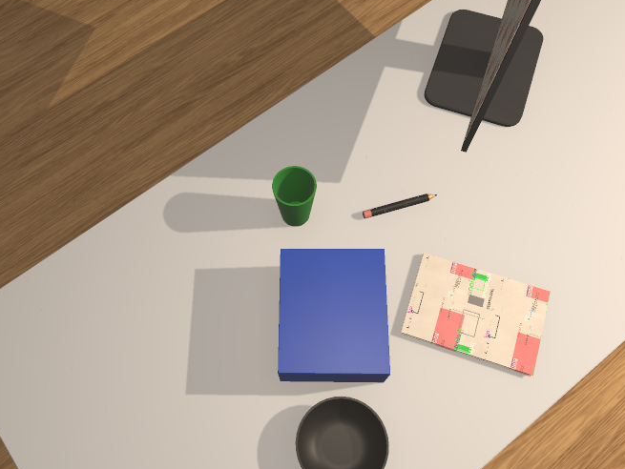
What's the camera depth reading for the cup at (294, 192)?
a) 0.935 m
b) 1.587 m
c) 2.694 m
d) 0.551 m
a) 0.935 m
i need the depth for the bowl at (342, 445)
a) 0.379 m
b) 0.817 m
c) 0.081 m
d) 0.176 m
b) 0.817 m
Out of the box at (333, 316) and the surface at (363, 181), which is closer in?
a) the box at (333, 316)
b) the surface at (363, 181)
a) the box at (333, 316)
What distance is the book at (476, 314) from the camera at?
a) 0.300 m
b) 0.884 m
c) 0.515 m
b) 0.884 m
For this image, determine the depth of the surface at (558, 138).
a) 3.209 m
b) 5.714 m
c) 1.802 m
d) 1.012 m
d) 1.012 m
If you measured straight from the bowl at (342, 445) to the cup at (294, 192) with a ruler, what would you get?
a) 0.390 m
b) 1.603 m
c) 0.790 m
a) 0.390 m
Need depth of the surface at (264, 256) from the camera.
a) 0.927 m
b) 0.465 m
a) 0.927 m
